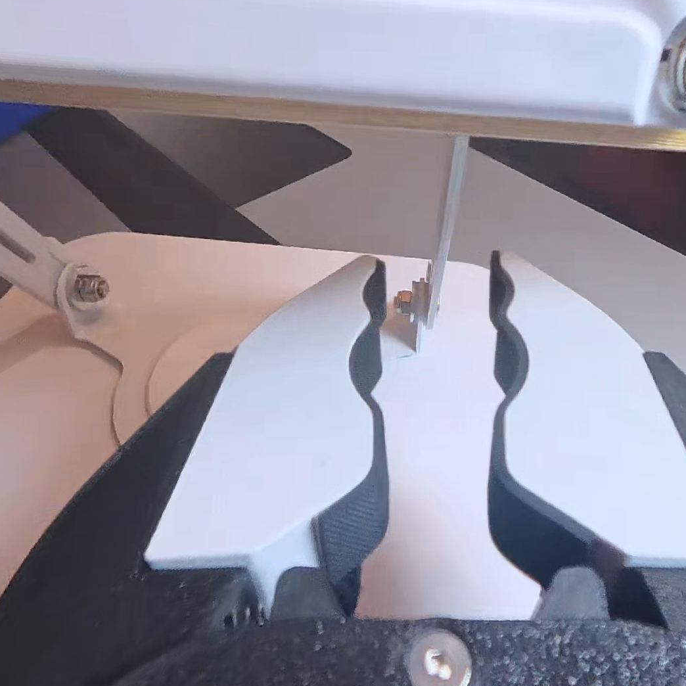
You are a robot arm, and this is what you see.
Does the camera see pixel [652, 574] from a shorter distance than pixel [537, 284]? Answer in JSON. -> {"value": true}
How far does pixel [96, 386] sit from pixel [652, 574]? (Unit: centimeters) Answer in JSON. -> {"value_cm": 21.4}
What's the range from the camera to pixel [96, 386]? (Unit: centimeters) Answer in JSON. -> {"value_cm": 23.0}
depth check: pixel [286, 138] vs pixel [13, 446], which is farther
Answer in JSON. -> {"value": "pixel [286, 138]"}
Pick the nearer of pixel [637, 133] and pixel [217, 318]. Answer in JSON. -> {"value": "pixel [637, 133]"}
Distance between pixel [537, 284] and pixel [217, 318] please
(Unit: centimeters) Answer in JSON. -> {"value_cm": 16.5}
